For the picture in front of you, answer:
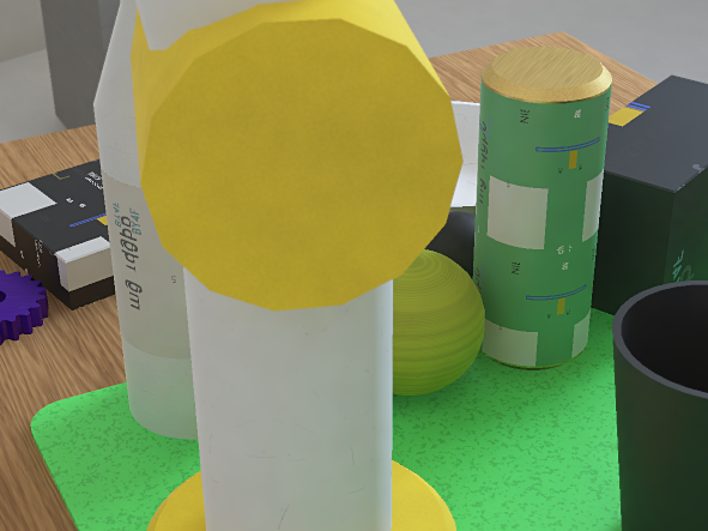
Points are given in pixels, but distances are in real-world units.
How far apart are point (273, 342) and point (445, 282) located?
0.613 feet

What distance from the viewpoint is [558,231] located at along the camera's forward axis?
56.4 cm

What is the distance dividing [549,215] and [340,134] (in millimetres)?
234

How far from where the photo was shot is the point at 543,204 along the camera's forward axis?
55.7 cm

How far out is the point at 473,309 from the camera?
0.565 meters

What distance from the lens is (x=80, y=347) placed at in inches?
24.72

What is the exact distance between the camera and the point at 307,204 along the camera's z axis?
348mm

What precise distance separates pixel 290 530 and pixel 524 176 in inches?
7.84

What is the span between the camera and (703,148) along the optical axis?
0.630m

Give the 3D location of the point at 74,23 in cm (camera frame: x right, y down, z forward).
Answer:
(-51.0, -44.2, 250.6)

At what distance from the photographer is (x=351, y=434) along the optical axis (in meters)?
0.408

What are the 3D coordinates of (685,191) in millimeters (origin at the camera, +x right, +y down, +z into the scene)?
(147, -33, 603)

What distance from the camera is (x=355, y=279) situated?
362mm

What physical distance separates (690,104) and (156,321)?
0.979ft

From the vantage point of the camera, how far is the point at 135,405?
22.36 inches

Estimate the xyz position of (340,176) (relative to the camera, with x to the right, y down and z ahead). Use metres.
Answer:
(-0.003, -0.022, 0.346)

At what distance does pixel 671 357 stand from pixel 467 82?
42.8 centimetres
